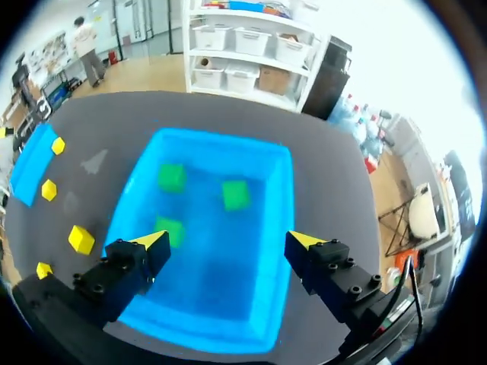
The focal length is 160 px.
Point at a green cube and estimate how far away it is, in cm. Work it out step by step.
Location: (236, 190)
Endpoints: (223, 196), (249, 194)
Span in the image = sqrt((249 - 223)**2 + (196 - 194)**2) = 26 px
True span ~ 3.1 cm
Depth = focal length * true span / span in the image = 160 * 3.1 / 26 = 19.1 cm
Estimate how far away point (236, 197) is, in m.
0.189
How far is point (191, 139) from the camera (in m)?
0.188
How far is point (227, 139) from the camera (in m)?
0.186
